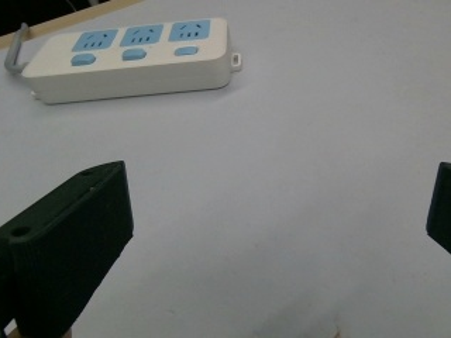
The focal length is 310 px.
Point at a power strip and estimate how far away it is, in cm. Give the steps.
Pixel: (172, 57)
Endpoints: (22, 72), (230, 51)
Span in the image = √((230 − 22)² + (72 − 51)²) = 209 px
Physical span ≈ 16.7 cm
Distance from the camera = focal length × physical span ÷ span in the image = 310 × 16.7 ÷ 209 = 24.8 cm
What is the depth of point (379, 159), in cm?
19.1
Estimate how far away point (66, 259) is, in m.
0.064
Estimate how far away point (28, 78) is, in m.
0.239
